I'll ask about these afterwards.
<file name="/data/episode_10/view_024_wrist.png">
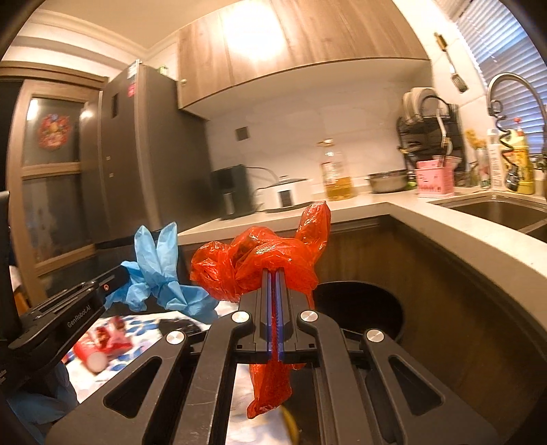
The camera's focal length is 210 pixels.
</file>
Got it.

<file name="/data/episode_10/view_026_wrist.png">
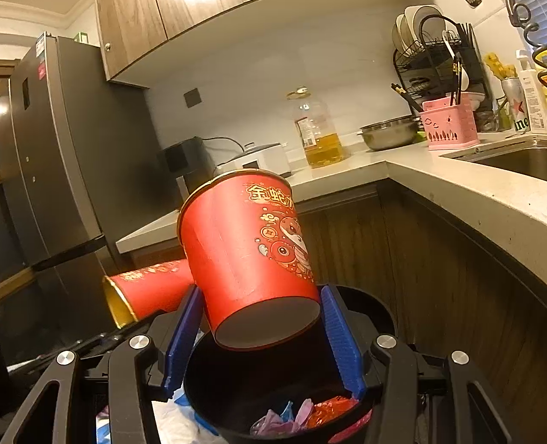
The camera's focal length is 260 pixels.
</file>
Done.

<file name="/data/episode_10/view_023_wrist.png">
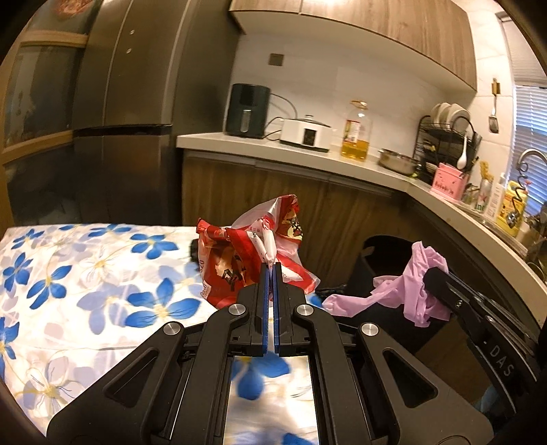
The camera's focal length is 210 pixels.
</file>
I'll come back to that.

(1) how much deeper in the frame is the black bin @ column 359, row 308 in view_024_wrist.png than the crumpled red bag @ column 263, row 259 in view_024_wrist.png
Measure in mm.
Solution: 237
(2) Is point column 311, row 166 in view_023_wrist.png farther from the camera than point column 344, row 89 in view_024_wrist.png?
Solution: no
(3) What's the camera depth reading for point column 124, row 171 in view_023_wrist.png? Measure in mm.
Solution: 712
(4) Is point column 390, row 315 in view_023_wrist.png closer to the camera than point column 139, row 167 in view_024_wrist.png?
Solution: yes
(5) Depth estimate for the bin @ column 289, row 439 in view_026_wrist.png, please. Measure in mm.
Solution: 139
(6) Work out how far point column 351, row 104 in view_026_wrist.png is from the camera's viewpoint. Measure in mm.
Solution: 1141
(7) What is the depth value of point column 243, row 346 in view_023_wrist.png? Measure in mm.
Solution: 65
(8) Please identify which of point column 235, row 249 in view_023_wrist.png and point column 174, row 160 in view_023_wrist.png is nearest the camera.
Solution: point column 235, row 249 in view_023_wrist.png
